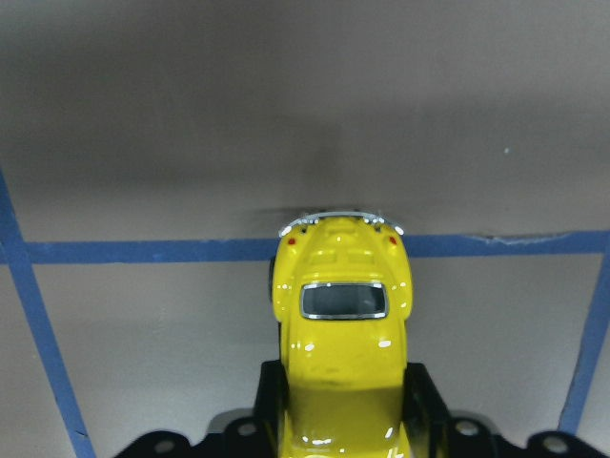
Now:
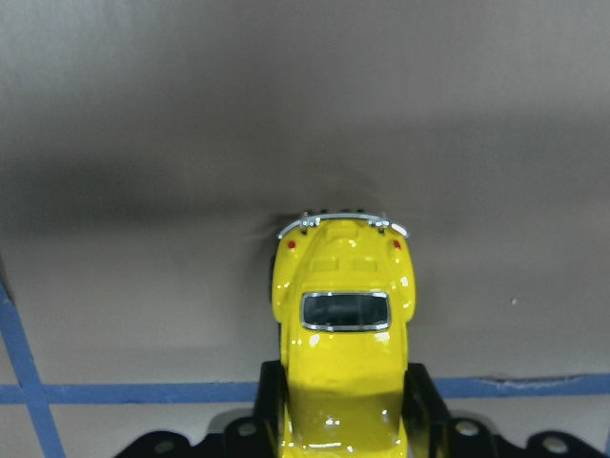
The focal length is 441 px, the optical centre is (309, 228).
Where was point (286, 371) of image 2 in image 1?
on the gripper
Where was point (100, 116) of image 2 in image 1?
out of view
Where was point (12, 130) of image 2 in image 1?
out of view
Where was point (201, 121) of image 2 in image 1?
out of view
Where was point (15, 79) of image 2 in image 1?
out of view
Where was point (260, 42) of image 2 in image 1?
out of view
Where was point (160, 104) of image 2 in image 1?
out of view
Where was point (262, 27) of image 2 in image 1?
out of view
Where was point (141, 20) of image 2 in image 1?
out of view
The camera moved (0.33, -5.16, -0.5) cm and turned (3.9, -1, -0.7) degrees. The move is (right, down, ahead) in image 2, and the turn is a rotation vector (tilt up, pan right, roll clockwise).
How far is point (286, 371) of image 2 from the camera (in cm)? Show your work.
Match in image 1: it moves with the camera, so can't triangulate
Estimated depth ≈ 13.8 cm
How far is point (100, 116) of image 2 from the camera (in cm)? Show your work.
Match in image 1: out of view, so can't triangulate
Estimated depth ≈ 14.2 cm
